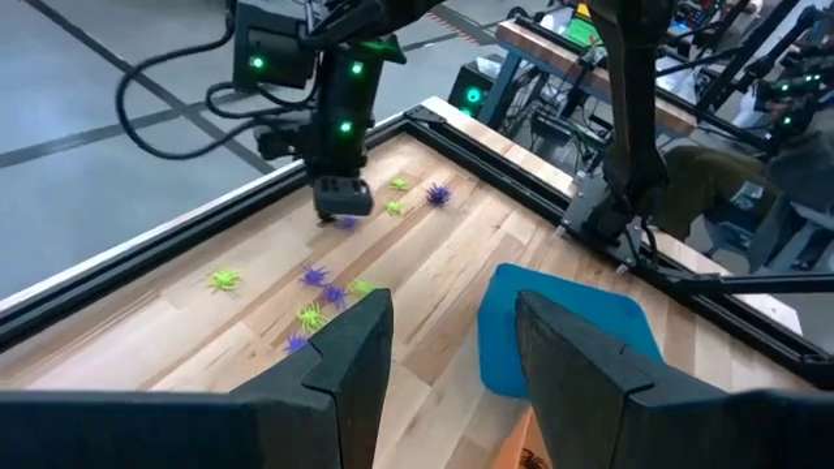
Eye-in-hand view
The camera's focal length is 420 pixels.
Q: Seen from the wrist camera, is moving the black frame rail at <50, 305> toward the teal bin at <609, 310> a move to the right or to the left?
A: right
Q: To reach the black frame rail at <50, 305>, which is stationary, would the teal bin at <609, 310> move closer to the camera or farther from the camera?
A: closer
